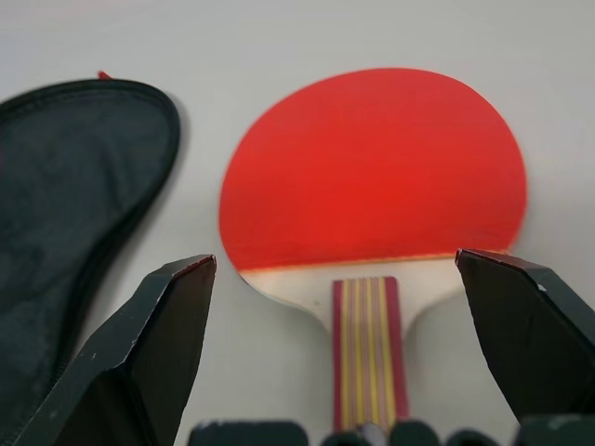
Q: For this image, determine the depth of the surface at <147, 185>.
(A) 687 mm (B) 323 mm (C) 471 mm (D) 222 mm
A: D
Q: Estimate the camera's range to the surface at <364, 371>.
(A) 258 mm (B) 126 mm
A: B
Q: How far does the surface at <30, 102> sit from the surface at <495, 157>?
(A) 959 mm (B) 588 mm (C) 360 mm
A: C
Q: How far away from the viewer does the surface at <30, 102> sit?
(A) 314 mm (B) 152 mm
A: A
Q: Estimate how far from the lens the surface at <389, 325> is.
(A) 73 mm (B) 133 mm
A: B
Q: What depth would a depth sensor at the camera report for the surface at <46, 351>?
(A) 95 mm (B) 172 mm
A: B
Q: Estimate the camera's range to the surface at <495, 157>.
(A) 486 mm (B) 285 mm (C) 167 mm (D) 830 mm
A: C
